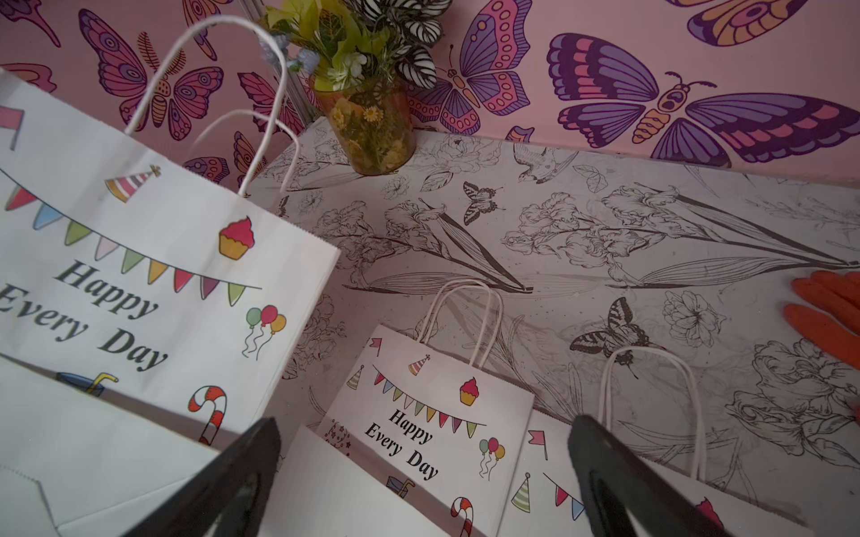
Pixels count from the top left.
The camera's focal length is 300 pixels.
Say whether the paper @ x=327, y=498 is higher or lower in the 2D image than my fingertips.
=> The paper @ x=327, y=498 is lower in the 2D image.
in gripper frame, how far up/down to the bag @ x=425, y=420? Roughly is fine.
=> The TCP, moving up or down in the gripper frame to center on the bag @ x=425, y=420, needs to go 20 cm down.
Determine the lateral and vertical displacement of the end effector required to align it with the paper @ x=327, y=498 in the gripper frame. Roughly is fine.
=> The gripper should go 9 cm left and 23 cm down.
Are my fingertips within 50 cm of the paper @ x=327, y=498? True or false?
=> True.
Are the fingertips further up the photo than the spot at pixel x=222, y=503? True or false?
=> True.
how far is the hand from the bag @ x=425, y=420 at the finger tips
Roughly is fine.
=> The gap is 26 cm.
